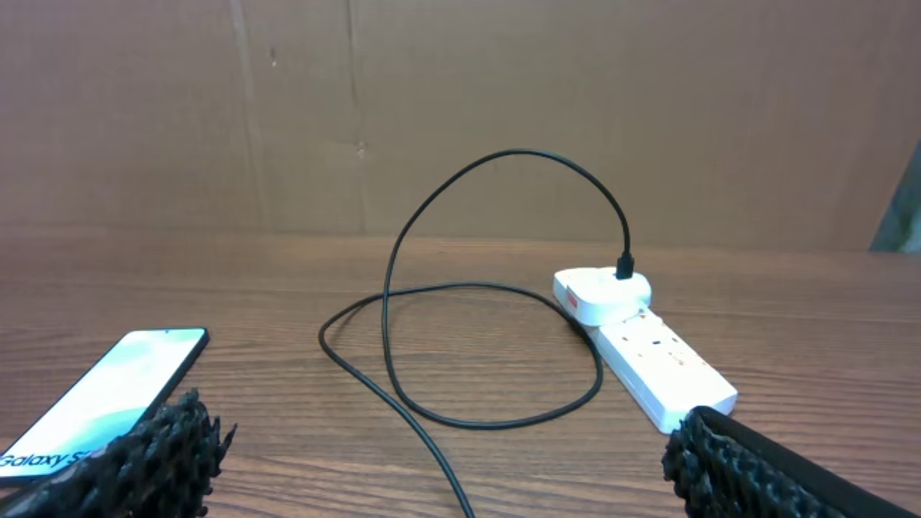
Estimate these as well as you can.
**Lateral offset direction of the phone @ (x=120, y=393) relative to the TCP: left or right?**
Left!

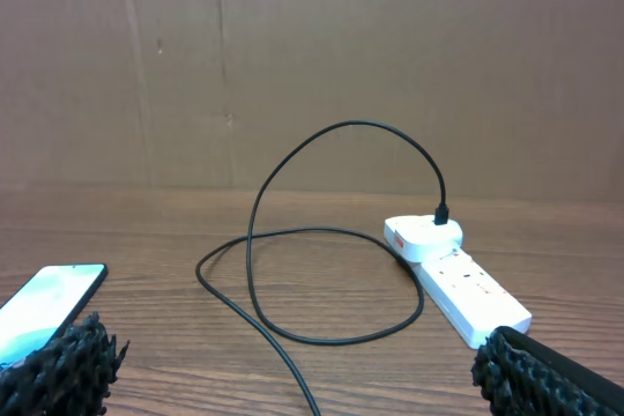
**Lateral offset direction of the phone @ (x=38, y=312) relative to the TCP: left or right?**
Left!

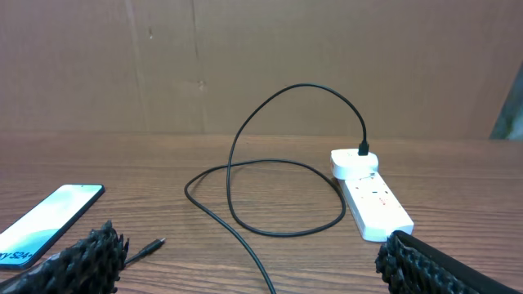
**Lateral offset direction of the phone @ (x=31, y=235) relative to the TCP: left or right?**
Left!

